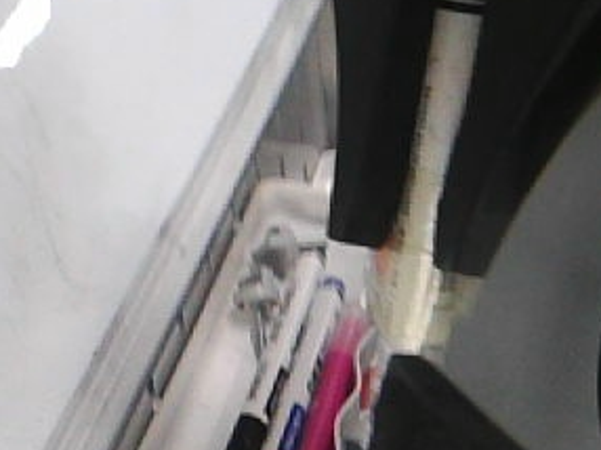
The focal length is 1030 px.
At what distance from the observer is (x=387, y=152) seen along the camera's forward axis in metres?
0.216

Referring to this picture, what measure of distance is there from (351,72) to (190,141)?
0.196 meters

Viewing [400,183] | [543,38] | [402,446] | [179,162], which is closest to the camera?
[402,446]

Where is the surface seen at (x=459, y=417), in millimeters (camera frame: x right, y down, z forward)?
(14, 18, 101)

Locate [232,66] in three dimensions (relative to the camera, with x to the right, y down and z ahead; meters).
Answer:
(-0.028, -0.067, 0.434)

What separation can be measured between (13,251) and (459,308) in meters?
0.162

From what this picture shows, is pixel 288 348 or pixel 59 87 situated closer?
pixel 59 87

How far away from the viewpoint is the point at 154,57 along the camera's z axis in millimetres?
403

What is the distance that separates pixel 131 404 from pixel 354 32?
0.566 feet

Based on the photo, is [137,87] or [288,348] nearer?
[137,87]

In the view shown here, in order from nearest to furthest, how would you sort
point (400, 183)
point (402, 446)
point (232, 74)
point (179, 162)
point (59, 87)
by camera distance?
point (402, 446), point (400, 183), point (59, 87), point (179, 162), point (232, 74)

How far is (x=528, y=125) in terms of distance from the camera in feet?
0.677

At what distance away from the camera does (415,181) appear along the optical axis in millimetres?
219

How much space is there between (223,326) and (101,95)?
0.207 meters

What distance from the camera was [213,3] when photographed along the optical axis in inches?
17.24

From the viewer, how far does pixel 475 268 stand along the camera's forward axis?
214 mm

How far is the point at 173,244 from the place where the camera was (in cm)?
37.6

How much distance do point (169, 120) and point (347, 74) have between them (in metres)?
0.193

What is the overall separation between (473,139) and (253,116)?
233 millimetres

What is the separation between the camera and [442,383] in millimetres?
108

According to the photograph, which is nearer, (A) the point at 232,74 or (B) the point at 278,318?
(A) the point at 232,74

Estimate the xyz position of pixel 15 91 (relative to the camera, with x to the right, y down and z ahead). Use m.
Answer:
(-0.099, -0.046, 0.351)

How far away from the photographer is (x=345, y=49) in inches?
8.47
